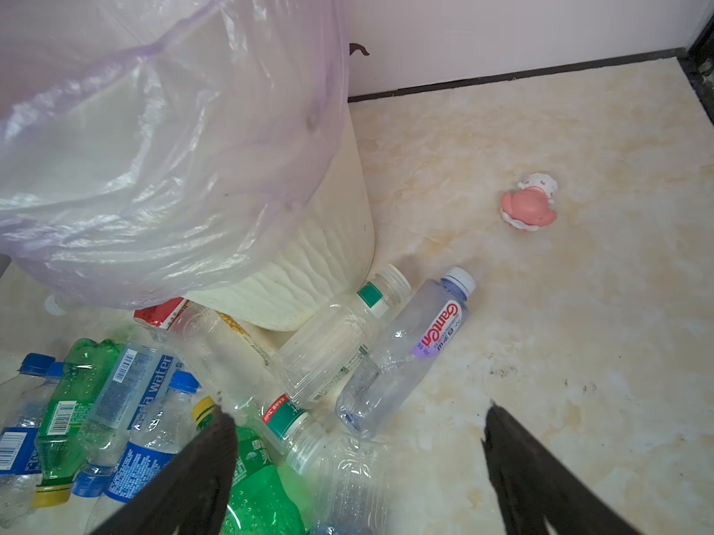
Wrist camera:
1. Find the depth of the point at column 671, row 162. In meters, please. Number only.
0.348
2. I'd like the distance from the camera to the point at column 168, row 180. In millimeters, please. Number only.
125
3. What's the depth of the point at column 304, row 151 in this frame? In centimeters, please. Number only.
17.6
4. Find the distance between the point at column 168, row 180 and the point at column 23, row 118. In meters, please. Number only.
0.043
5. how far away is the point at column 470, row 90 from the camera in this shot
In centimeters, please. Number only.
47.4
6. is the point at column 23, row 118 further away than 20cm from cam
No
